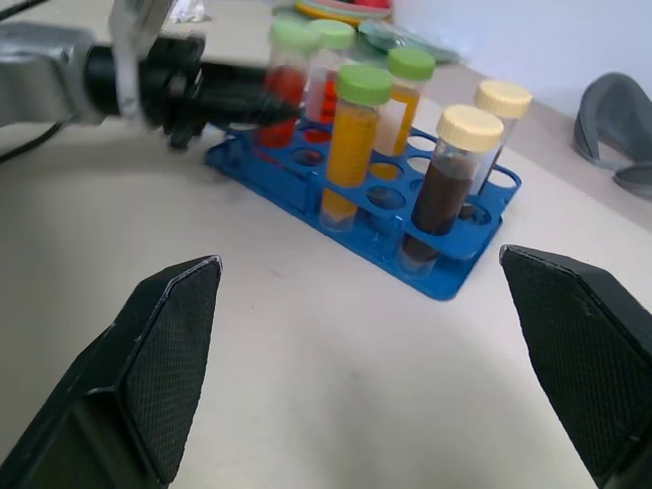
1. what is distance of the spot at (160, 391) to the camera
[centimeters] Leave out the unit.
6.6
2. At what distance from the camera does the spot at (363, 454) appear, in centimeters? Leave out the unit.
19.4
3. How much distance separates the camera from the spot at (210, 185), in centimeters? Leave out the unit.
33.3
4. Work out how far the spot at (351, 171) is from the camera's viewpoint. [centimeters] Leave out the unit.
27.7
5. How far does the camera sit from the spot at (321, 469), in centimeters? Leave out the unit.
18.6
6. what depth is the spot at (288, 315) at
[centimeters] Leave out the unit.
24.9
